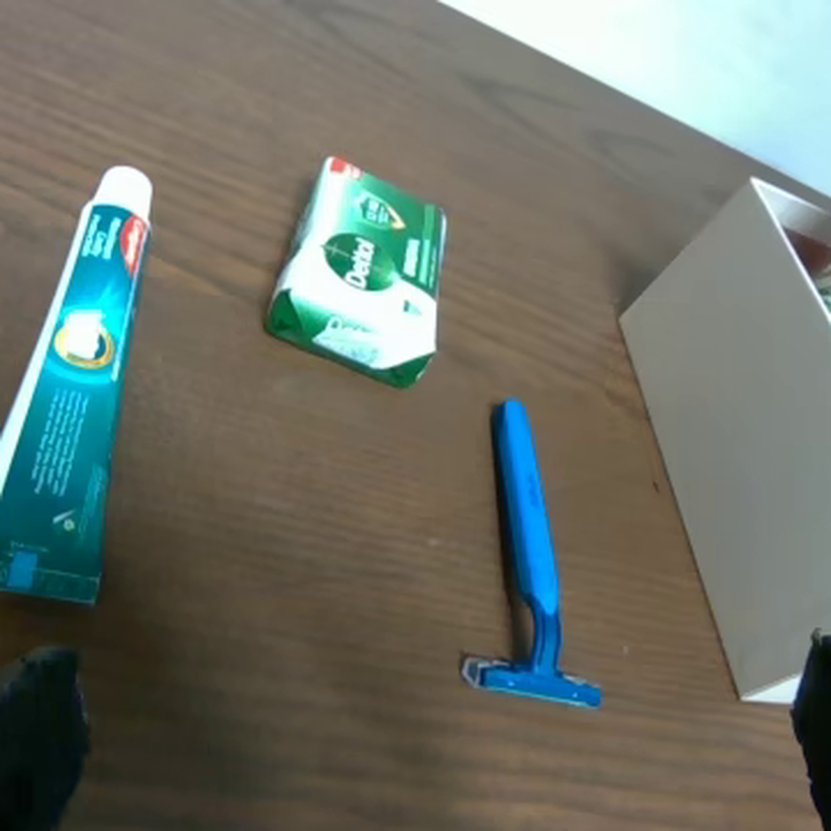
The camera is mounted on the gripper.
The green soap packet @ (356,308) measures five centimetres across.
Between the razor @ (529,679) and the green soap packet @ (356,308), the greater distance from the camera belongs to the green soap packet.
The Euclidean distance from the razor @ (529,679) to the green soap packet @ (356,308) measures thirteen centimetres.
